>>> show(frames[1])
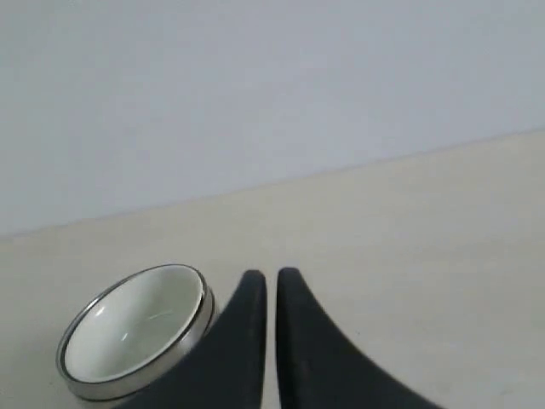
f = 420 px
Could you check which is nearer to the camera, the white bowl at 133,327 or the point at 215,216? The white bowl at 133,327
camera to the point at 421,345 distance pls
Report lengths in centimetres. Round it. 36 centimeters
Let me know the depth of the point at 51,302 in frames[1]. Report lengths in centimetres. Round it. 60 centimeters
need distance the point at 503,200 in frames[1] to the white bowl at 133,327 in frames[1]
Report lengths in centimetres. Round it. 43 centimeters
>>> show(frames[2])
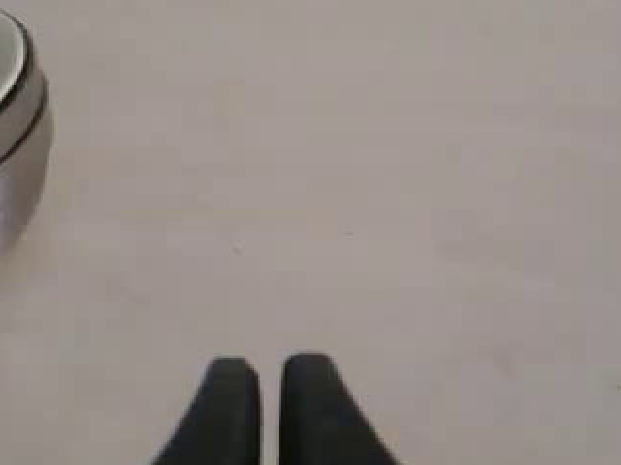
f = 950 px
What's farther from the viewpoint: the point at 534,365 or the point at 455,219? The point at 455,219
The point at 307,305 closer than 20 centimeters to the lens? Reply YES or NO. NO
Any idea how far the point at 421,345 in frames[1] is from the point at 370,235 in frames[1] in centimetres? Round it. 17 centimeters
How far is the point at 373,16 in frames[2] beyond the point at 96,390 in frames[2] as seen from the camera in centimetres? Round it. 20 centimeters
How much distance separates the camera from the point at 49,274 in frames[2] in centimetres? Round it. 38 centimeters
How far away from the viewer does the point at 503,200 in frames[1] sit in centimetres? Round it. 49 centimeters
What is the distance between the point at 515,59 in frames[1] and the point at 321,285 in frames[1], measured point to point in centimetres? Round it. 39 centimeters
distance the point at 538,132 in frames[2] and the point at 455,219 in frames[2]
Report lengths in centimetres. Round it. 8 centimeters
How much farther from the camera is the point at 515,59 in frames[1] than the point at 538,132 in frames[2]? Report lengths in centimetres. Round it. 11 centimeters
